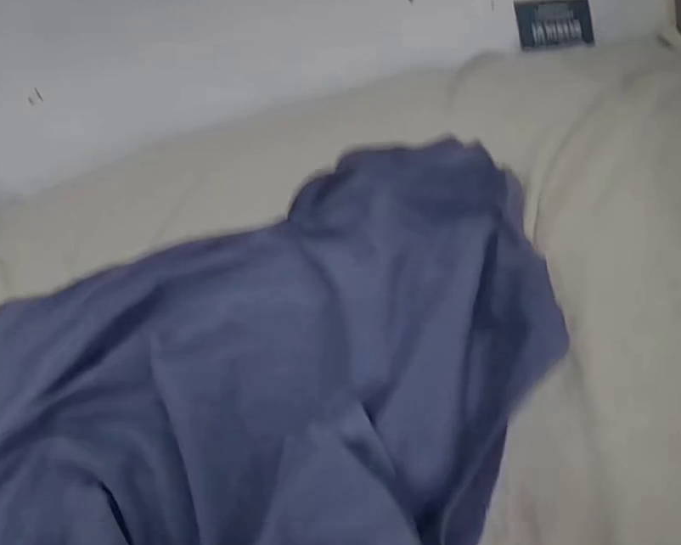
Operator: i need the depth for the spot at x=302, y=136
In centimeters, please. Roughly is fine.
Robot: 73 centimeters
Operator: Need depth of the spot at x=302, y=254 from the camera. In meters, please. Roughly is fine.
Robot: 0.35 meters
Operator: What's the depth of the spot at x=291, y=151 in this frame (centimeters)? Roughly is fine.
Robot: 67 centimeters
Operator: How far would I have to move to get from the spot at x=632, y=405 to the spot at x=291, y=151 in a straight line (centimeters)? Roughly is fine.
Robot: 56 centimeters
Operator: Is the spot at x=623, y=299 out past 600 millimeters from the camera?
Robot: no
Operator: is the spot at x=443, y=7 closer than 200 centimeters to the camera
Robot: yes
